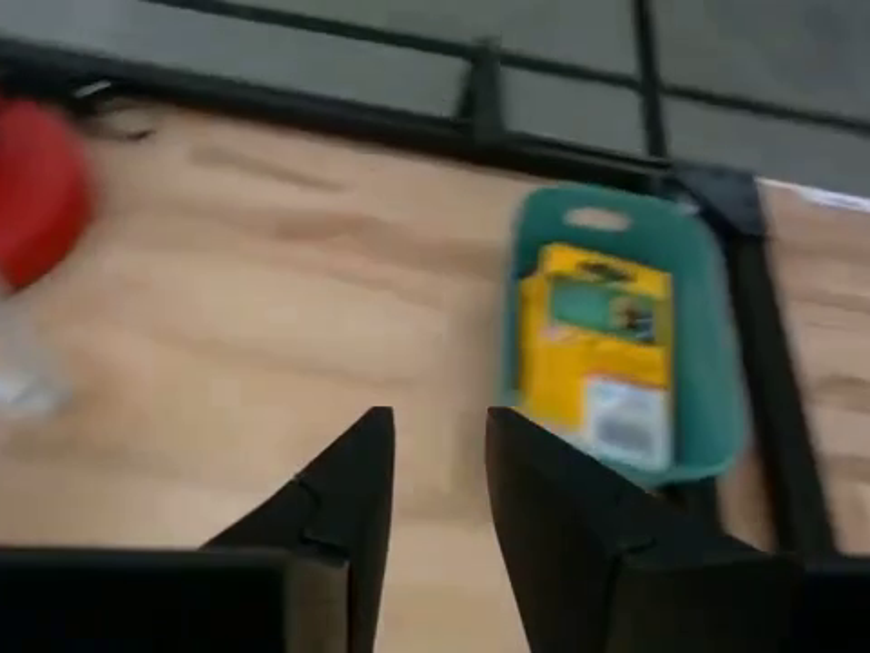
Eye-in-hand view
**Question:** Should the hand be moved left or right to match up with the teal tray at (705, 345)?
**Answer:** right

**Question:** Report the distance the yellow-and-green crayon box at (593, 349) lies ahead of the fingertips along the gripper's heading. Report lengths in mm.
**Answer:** 178 millimetres

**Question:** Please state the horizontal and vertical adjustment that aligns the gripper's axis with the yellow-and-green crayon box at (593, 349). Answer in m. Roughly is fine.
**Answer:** 0.09 metres right, 0.06 metres down

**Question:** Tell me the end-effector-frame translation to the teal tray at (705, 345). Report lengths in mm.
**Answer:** 146 millimetres right, 53 millimetres down, 170 millimetres forward

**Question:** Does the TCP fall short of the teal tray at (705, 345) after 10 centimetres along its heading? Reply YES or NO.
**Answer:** YES

